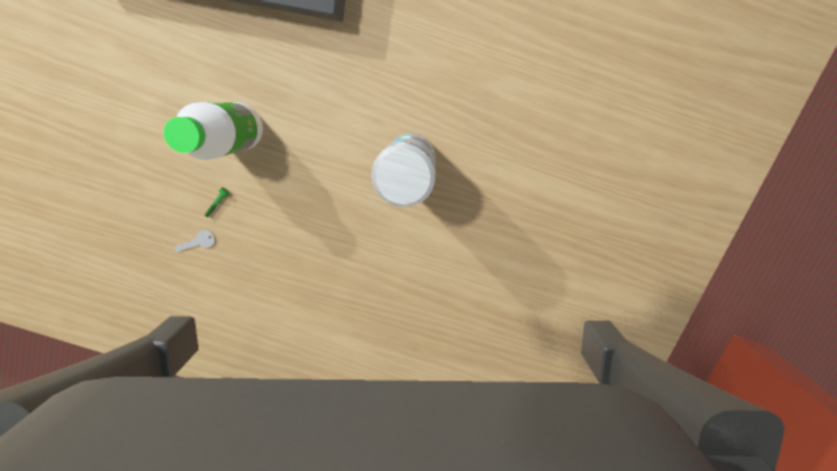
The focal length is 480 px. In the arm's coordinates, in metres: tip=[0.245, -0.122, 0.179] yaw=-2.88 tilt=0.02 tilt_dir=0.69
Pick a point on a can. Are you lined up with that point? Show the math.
Can: at (404, 170)
Going straight down, the gripper lands at: (420, 178)
Error right in the picture ~ -0.013 m
Error up in the picture ~ 0.007 m
Picture right, in the arm's axes = (cos(yaw), sin(yaw)) = (cos(-2.88), sin(-2.88)) = (-0.966, -0.259)
Picture up, in the arm's axes = (-sin(yaw), cos(yaw)) = (0.259, -0.966)
Move = error right * picture right + error up * picture up = -0.013 * (-0.966, -0.259) + 0.007 * (0.259, -0.966) = (0.014, -0.003) m
Goal = tip + move = (0.245, -0.122) + (0.014, -0.003) = (0.259, -0.125) m
Length of the move = sqrt(0.014**2 + (-0.003)**2) = 0.014 m
Lined up (within 0.02 m)? 0.014 < 0.02, so yes
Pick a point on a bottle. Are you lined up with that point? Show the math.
Bottle: at (213, 130)
Going straight down, the gripper lands at: (420, 178)
Error right in the picture ~ -0.184 m
Error up in the picture ~ 0.036 m
Picture right, in the arm's axes = (cos(yaw), sin(yaw)) = (cos(-2.88), sin(-2.88)) = (-0.966, -0.259)
Picture up, in the arm's axes = (-sin(yaw), cos(yaw)) = (0.259, -0.966)
Move = error right * picture right + error up * picture up = -0.184 * (-0.966, -0.259) + 0.036 * (0.259, -0.966) = (0.187, 0.013) m
Goal = tip + move = (0.245, -0.122) + (0.187, 0.013) = (0.432, -0.109) m
Length of the move = sqrt(0.187**2 + 0.013**2) = 0.187 m
Lined up (within 0.02 m)? 0.187 >= 0.02, so no
